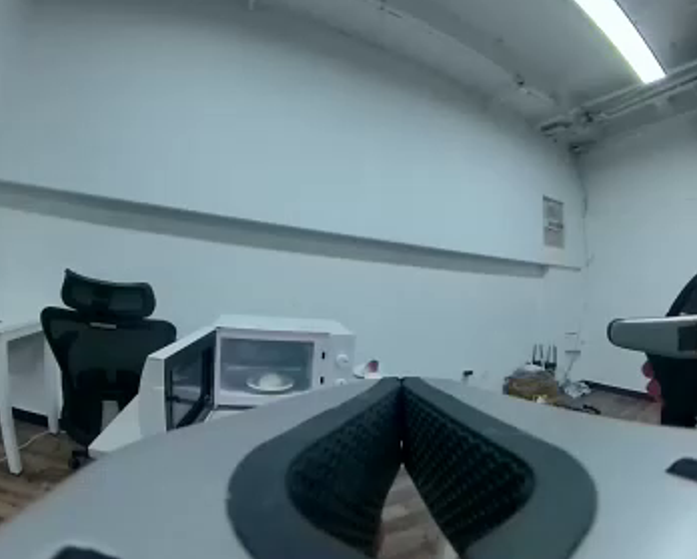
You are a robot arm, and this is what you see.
Locate a microwave with one point. (265, 365)
